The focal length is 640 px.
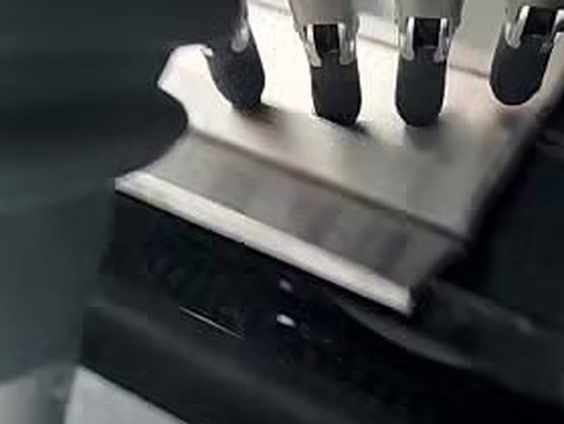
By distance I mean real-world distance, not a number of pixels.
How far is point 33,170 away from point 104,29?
0.043 feet

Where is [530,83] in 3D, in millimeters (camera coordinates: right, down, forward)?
(79, -41, 194)

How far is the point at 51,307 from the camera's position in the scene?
0.226 ft

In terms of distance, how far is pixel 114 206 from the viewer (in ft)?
0.79

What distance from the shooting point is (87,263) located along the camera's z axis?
0.236ft

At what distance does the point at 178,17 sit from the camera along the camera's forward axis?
0.192 feet

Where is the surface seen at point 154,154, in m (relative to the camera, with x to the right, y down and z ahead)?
(-0.012, -0.006, 0.065)

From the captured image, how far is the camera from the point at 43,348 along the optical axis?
71 millimetres

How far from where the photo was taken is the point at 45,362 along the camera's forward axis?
0.07 meters

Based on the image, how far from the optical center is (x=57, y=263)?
2.58 inches

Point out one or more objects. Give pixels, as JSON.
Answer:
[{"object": "silver panel", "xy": [336, 198]}]

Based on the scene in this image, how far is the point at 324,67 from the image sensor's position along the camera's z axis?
19.0cm
